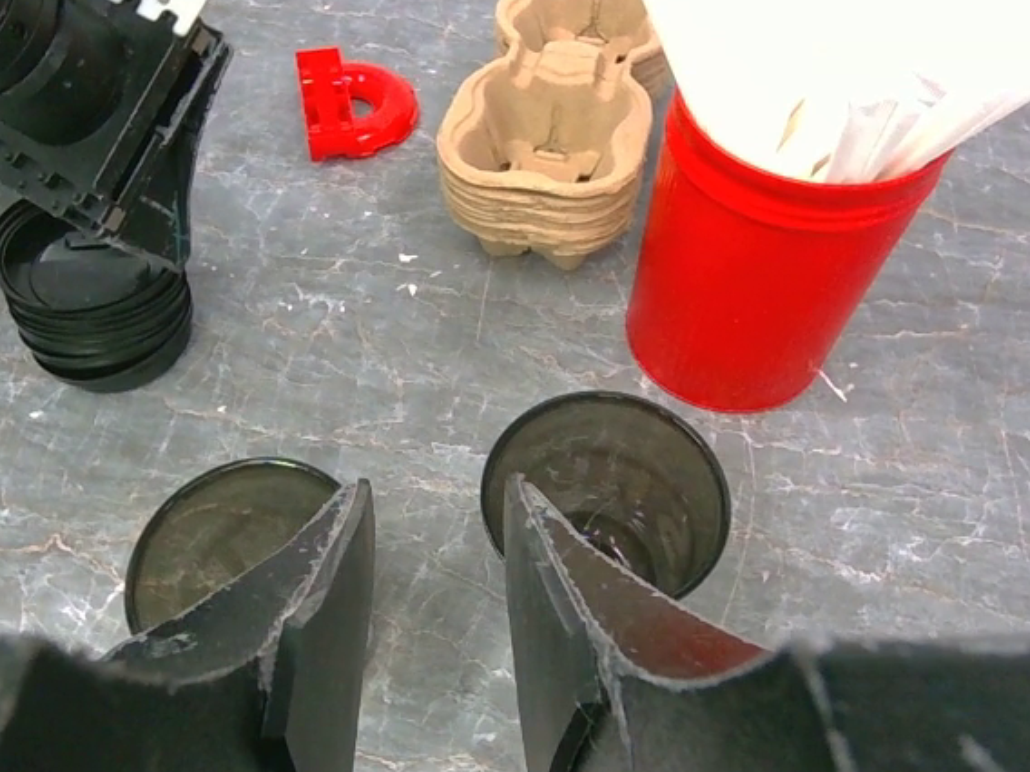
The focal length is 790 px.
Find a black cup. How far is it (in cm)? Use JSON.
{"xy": [612, 457], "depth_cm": 33.1}
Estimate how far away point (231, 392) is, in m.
0.43
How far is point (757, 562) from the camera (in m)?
0.36
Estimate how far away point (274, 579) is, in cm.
9.7
